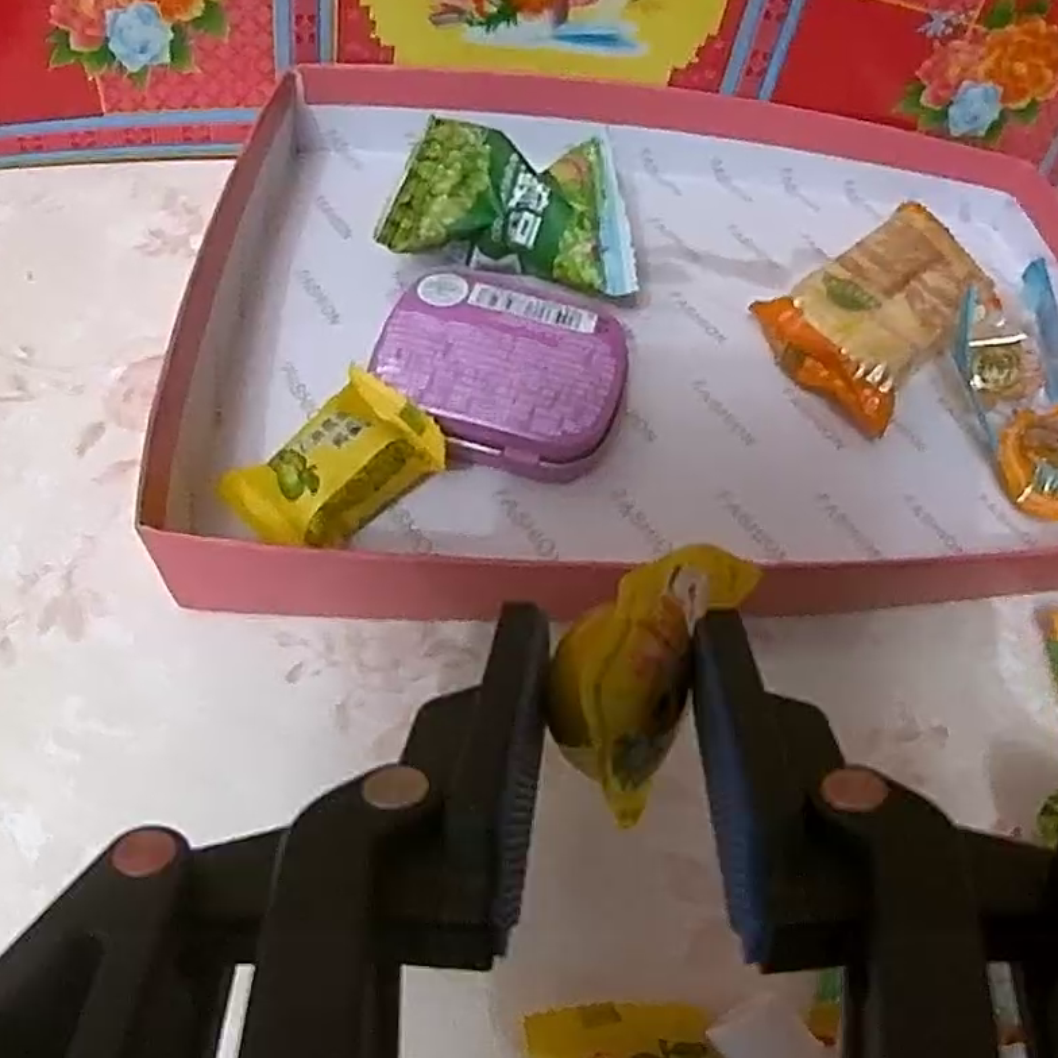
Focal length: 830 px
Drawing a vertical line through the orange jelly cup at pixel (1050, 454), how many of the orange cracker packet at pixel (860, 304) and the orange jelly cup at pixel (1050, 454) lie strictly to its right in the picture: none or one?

None.

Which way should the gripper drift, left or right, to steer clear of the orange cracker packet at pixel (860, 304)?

Left.

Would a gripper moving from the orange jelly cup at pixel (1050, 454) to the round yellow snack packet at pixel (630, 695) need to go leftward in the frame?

Yes.

